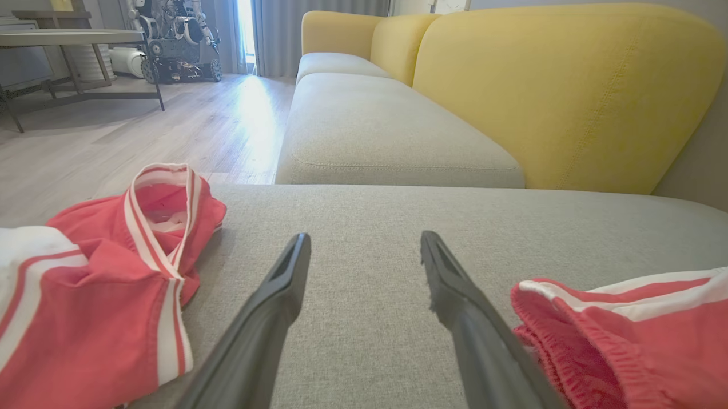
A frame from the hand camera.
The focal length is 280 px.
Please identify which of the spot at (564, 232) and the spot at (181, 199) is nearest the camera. It's the spot at (181, 199).
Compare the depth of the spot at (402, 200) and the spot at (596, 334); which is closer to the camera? The spot at (596, 334) is closest.
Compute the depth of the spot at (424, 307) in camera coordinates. Close to 21.4 centimeters.
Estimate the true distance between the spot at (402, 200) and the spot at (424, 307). Roughly 17.5 centimeters.
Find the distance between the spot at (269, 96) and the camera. I'd say 244.5 centimeters.
